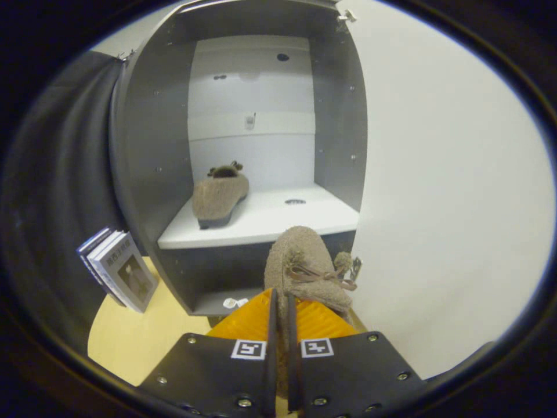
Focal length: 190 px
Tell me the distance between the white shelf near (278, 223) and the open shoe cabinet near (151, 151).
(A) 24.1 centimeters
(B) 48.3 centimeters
A

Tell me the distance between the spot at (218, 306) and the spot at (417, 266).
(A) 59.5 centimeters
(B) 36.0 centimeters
B

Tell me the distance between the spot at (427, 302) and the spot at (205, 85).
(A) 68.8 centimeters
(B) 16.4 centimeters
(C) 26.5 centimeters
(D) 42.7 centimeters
A

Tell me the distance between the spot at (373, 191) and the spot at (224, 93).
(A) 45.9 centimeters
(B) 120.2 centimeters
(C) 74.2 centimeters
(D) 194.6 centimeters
A

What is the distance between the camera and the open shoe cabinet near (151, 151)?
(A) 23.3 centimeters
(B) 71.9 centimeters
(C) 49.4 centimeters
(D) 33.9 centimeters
A

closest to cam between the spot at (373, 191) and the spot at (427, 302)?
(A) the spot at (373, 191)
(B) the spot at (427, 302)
B

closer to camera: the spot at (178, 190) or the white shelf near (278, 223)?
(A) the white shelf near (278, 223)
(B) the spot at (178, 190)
A

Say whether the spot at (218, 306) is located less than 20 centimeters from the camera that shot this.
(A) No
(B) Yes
A

